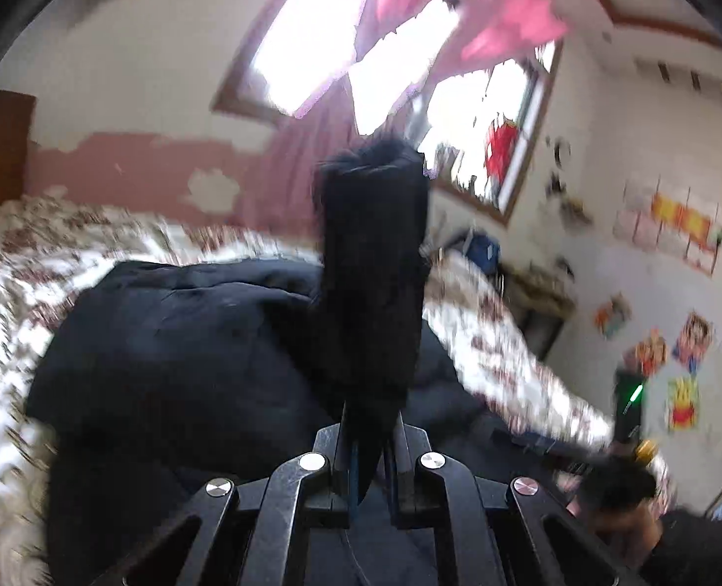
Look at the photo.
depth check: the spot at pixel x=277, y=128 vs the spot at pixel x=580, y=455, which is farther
spot at pixel x=277, y=128
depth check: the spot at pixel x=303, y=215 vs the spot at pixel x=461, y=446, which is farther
spot at pixel x=303, y=215
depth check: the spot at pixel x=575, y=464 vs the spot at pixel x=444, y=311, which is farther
spot at pixel x=444, y=311
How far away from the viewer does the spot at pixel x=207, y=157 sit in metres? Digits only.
1.006
